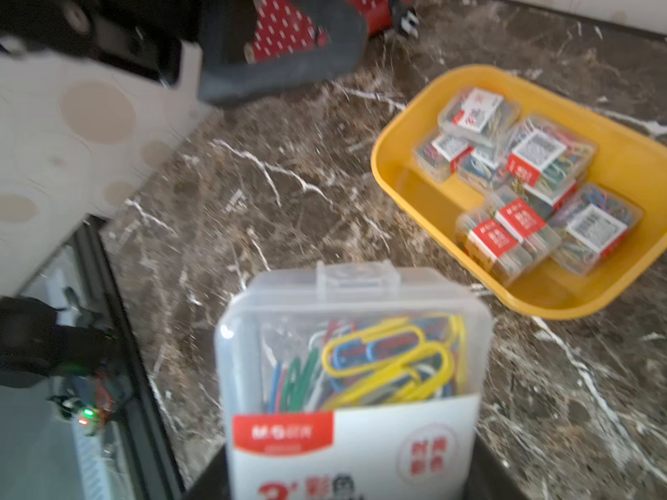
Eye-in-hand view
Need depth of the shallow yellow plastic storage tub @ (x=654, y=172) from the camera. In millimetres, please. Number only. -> 208
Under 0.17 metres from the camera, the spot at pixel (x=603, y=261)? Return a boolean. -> false
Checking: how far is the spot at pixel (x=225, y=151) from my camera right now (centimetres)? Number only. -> 52.4
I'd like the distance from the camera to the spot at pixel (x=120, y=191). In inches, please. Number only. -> 25.4
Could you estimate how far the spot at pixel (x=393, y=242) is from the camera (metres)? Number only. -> 0.336
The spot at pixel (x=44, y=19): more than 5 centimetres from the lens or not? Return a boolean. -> true
